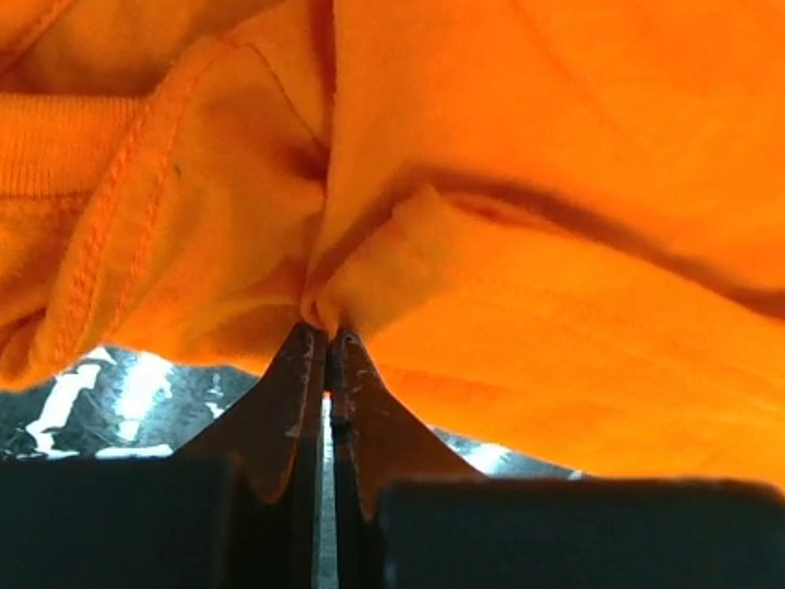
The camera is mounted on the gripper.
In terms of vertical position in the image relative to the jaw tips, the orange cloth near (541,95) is further up.
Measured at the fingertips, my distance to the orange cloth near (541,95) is 7 cm.
